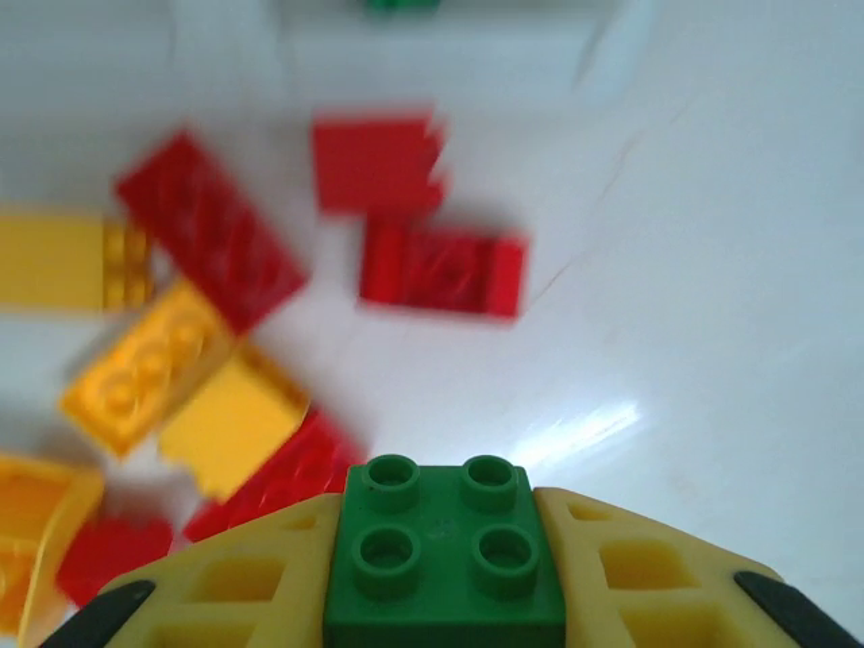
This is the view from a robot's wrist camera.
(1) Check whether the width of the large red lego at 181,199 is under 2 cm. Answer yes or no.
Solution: no
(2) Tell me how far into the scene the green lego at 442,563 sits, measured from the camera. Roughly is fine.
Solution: 7 cm
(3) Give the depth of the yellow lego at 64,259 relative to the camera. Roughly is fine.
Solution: 16 cm
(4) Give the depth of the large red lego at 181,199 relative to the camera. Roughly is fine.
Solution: 17 cm
